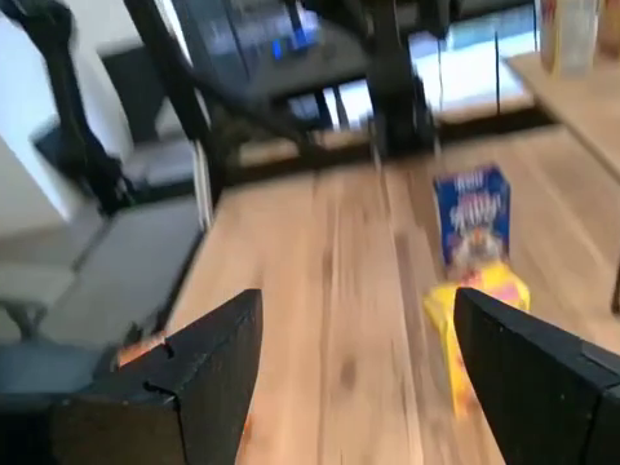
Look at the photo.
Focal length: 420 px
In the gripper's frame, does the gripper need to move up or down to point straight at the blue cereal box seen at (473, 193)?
Down.
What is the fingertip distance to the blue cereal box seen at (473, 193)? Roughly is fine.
~36 cm.
